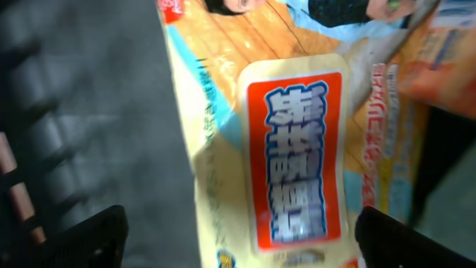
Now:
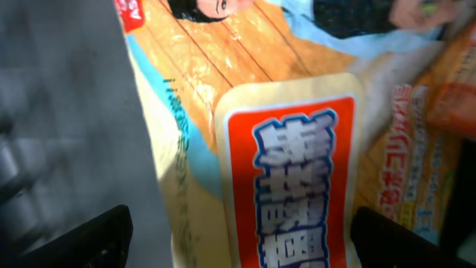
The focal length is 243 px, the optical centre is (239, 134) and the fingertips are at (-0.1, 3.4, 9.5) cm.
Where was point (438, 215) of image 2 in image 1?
[412, 170]
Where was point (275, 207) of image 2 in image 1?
[281, 160]
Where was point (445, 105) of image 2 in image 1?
[410, 78]
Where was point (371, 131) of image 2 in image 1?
[355, 99]
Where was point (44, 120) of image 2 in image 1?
[85, 100]
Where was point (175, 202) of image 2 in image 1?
[203, 155]
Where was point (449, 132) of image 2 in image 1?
[416, 101]
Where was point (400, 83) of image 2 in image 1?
[376, 62]
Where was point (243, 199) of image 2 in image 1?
[257, 153]
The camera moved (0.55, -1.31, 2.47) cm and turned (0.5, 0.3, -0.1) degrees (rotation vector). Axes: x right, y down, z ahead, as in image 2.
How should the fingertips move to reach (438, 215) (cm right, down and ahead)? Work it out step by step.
Match in image 1: (412, 170)
Lens distortion: small
Without the rotation = (412, 170) rotated by (-0.5, -0.3, 0.1) degrees = (410, 172)
Parallax in y = 172 − 215 = -43 px
Pixels from centre = 172 − 134 = 38 px
Depth = (focal length × move down − pixels from centre × move ahead) / parallax = (243 × (-1.31) − 38 × 2.47) / (-43) = (-318.33 − 93.86) / (-43) = -412.19 / (-43) = 9.6 cm
Right of the camera ≈ 8.0 cm
Down from the camera ≈ 3.2 cm
From the fingertips = (right, down, depth) − fingertips = (8.0, 3.2, 9.6) − (-0.1, 3.4, 9.5) = (8.1, -0.2, 0.1) cm
Is that point where the fingertips would close? no
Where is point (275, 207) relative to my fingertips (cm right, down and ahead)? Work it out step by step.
Match in image 1: (281, 160)
Lens distortion: small
Without the rotation = (281, 160) rotated by (-0.5, -0.3, 0.1) degrees = (280, 162)
Parallax in y = 162 − 207 = -45 px
Pixels from centre = 162 − 134 = 28 px
Depth = (focal length × move down − pixels from centre × move ahead) / parallax = (243 × (-1.31) − 28 × 2.47) / (-45) = (-318.33 − 69.16) / (-45) = -387.49 / (-45) = 8.6 cm
Right of the camera = (x − centre x) × depth / focal length = (275 − 239) × 8.6 / 243 = 1.3 cm
Down from the camera = (y − centre y) × depth / focal length = (207 − 134) × 8.6 / 243 = 2.6 cm
From the fingertips = (right, down, depth) − fingertips = (1.3, 2.6, 8.6) − (-0.1, 3.4, 9.5) = (1.4, -0.8, -0.9) cm
Is that point where the fingertips would close? maybe
